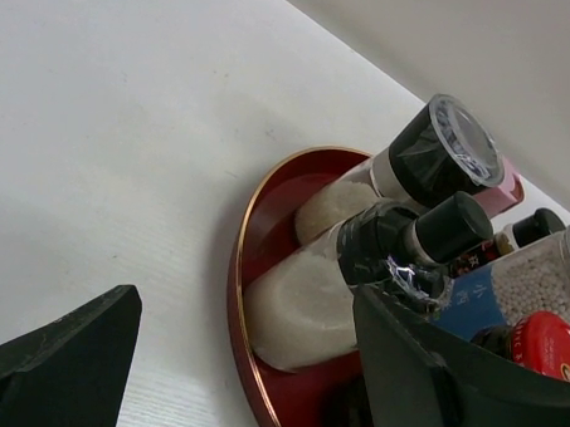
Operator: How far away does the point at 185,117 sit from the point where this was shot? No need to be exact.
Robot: ~35 cm.
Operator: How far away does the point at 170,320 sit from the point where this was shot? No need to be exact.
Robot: ~27 cm.
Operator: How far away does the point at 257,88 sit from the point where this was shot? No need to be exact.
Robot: ~42 cm.
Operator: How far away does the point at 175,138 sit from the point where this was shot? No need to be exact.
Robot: ~34 cm.
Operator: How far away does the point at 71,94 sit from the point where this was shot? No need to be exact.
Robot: ~30 cm.
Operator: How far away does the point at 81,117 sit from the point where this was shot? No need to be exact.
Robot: ~30 cm.
